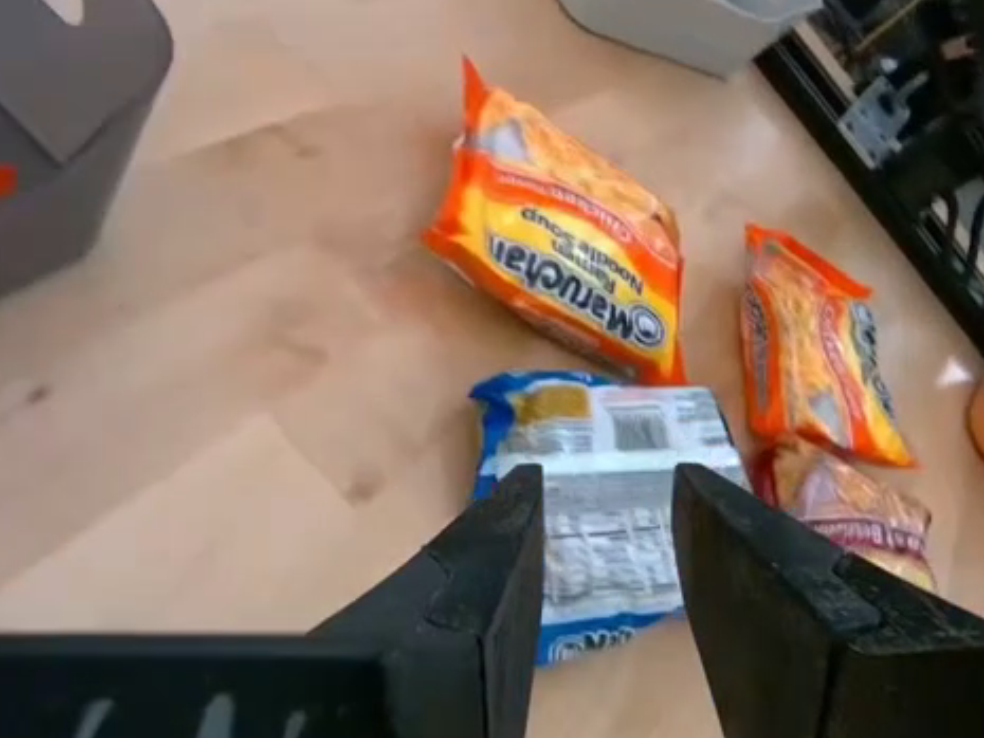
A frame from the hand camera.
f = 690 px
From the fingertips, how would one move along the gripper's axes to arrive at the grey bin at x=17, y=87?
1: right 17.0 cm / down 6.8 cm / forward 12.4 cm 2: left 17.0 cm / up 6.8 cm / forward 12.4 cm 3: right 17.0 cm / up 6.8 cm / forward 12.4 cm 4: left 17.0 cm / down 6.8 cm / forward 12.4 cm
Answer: 2
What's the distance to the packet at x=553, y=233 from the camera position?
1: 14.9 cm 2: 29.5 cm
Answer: 2
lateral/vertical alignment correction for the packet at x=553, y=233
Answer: Left 0.8 cm / up 1.3 cm
